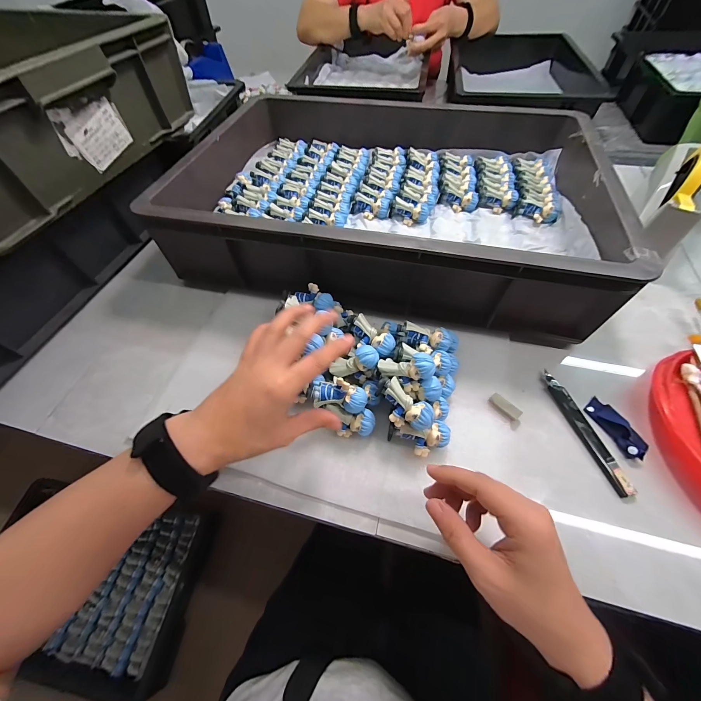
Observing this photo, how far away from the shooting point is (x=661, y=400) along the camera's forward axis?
0.32 metres

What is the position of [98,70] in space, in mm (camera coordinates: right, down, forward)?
(-299, -333, 353)

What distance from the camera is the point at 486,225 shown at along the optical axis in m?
0.47

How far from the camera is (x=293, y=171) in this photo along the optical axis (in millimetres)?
535

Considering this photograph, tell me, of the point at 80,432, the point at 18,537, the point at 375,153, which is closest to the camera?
the point at 18,537

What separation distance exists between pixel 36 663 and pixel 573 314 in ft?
4.49

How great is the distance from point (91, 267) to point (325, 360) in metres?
0.47

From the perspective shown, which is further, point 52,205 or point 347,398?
point 52,205

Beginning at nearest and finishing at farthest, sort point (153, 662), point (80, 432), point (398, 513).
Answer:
point (398, 513) < point (80, 432) < point (153, 662)

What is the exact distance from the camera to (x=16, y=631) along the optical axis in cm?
18.5

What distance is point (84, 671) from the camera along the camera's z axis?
731 mm

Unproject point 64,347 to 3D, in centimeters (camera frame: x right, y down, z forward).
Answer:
(-39.6, -0.5, 41.1)

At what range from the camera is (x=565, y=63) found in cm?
82.9

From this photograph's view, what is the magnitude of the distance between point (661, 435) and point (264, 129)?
0.77 metres

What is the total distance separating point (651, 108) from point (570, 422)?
789 millimetres

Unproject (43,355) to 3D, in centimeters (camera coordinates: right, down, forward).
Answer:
(-41.3, 0.7, 40.0)

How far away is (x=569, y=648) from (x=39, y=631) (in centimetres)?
33.5

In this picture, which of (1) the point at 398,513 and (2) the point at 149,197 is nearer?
(1) the point at 398,513

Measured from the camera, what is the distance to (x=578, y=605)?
0.19 metres

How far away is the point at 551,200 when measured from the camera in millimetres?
468

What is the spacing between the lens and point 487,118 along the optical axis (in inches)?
20.68

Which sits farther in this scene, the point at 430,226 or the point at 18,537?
the point at 430,226

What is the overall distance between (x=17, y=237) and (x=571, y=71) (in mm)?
1262
